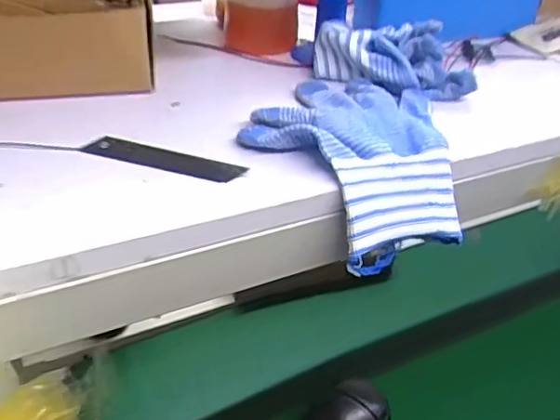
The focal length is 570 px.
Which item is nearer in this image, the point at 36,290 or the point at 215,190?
the point at 36,290

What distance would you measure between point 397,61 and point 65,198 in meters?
0.270

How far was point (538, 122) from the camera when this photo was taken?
0.580 m

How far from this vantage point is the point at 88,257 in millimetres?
275

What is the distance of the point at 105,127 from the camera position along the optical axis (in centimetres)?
37.0

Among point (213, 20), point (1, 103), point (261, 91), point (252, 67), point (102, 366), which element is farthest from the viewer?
point (102, 366)

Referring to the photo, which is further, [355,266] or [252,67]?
[252,67]

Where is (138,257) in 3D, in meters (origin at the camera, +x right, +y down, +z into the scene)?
(-0.072, 0.024, 0.291)

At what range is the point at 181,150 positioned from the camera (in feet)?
1.166

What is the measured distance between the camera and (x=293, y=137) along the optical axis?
0.354 meters

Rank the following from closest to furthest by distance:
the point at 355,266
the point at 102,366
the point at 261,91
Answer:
the point at 355,266 → the point at 261,91 → the point at 102,366

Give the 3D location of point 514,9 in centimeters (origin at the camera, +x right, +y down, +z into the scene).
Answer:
(24.5, -20.9, 59.6)

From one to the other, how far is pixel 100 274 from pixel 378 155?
0.577ft

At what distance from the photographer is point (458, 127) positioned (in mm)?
680

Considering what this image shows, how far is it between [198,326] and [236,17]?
52.3 cm

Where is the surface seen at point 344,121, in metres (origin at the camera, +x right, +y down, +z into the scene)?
(0.042, -0.058, 0.371)

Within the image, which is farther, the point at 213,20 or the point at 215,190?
the point at 213,20

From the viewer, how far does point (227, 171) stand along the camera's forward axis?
335 mm

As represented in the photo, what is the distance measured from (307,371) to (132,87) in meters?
0.483

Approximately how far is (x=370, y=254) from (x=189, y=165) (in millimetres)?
119

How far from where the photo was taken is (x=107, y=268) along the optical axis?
0.928ft

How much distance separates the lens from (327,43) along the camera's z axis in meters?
0.469

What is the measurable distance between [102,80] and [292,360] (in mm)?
515
